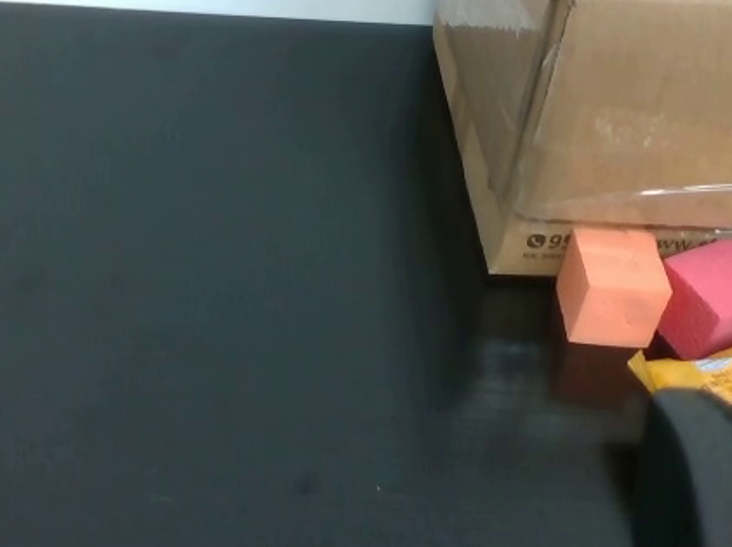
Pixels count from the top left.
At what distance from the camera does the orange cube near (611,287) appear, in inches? 17.1 in
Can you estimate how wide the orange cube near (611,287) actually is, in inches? 1.9 in
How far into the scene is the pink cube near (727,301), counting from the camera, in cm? 43.9 cm
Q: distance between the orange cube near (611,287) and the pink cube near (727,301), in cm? 5.0 cm
